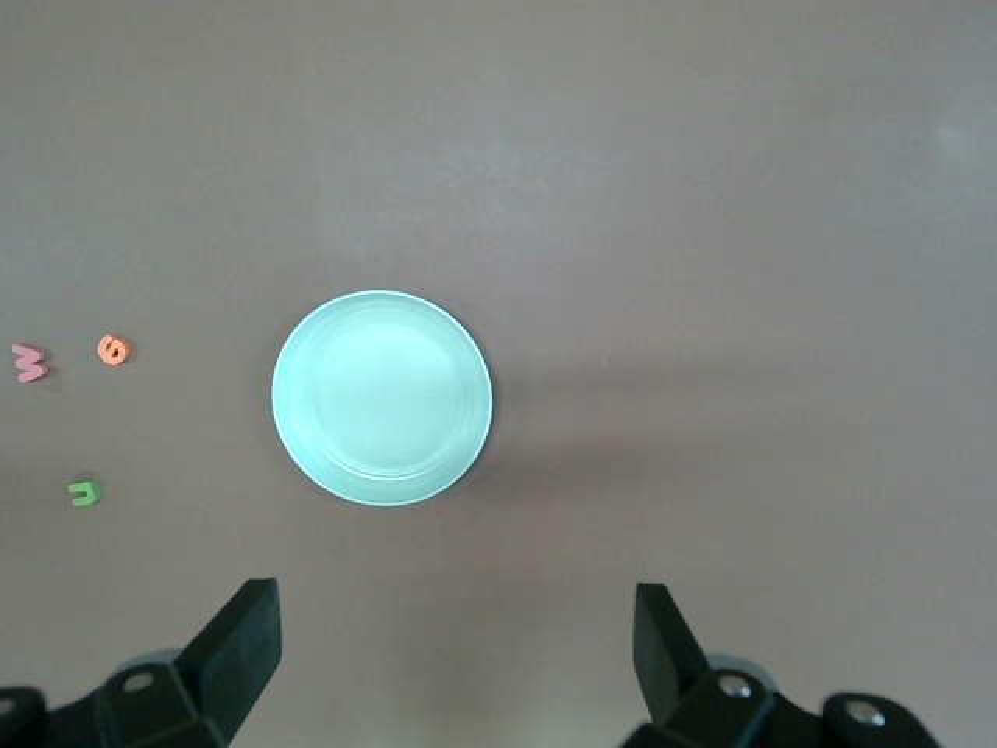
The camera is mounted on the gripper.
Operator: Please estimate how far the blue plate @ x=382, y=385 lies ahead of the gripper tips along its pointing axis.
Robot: 40.3 cm forward.
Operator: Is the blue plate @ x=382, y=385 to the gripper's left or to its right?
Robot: Going by the photo, left.
